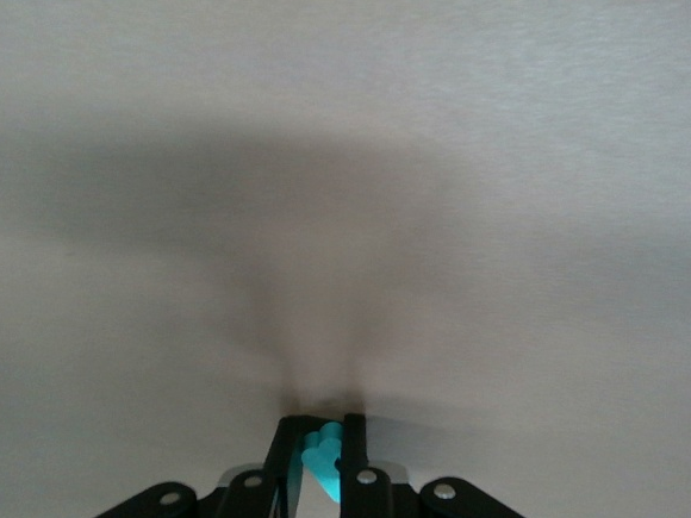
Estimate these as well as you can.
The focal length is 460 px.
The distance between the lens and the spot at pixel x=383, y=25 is 12 cm.
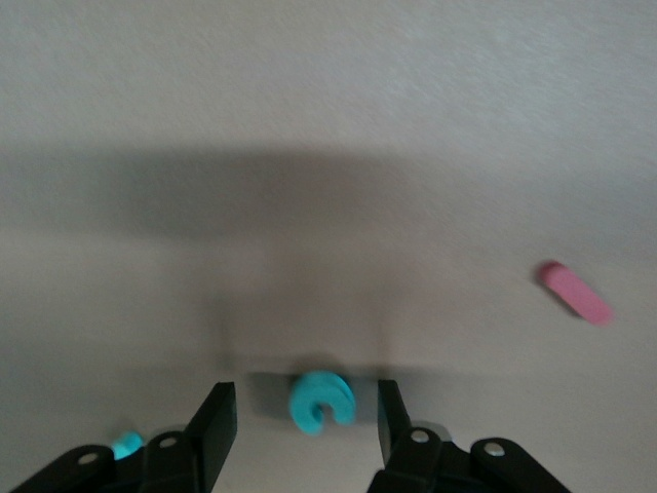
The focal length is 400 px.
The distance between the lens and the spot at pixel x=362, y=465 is 17 cm.
